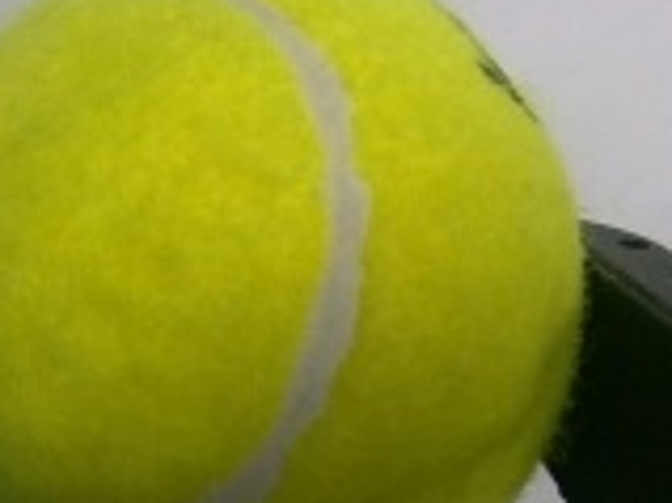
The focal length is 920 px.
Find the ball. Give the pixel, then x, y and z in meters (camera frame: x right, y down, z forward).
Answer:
(234, 281), at (-0.008, 0.002, 0.071)

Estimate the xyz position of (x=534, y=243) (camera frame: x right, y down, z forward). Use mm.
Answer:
(17, -1, 83)

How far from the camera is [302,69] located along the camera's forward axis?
7.7 cm

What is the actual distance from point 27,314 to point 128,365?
10 millimetres

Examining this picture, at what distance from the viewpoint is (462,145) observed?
80 mm

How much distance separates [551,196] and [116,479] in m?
0.05

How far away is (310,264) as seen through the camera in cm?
7.2

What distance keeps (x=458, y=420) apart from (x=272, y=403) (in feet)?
0.05

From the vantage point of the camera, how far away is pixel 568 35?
0.23 meters

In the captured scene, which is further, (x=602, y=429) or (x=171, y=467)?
(x=602, y=429)

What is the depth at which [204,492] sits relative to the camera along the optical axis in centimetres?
7.3

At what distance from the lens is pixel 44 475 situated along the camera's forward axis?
7.5 centimetres

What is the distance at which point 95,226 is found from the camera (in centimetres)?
7.2

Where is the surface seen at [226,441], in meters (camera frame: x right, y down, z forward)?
(-0.009, 0.015, 0.072)

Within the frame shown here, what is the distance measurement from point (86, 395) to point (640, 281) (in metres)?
0.06

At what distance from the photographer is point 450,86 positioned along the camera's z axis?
8.2cm

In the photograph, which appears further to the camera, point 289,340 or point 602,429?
point 602,429
